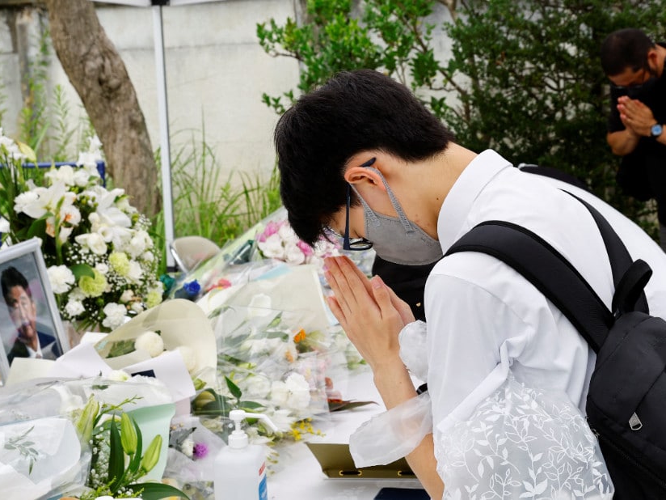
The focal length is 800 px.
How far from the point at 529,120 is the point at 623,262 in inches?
153

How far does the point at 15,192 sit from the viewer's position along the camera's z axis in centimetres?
209

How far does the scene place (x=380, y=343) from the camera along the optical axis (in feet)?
4.49

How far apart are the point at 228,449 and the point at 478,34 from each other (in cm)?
413

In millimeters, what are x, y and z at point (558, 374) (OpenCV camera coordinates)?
(306, 169, 1081)

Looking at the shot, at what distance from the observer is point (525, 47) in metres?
4.90

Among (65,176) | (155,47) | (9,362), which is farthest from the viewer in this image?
(155,47)

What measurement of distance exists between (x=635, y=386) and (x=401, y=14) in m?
4.48

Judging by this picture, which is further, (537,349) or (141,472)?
(141,472)

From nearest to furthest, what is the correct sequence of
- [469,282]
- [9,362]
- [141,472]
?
1. [469,282]
2. [141,472]
3. [9,362]

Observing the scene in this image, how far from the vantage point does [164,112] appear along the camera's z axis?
375cm

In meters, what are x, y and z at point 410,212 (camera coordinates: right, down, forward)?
(0.12, -0.06, 1.28)

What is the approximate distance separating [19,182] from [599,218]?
1.49m

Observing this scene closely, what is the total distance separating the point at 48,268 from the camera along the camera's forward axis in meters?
2.07

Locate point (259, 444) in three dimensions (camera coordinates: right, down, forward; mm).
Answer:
(-136, 362, 1490)

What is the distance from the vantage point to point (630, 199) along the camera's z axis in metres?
5.02

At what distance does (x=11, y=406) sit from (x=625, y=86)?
3141 mm

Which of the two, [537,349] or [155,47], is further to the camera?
[155,47]

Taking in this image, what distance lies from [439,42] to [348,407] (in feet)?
14.3

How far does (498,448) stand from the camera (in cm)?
102

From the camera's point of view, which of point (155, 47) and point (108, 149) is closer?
point (155, 47)

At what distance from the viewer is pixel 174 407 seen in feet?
4.57

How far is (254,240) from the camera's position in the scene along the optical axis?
8.64 feet
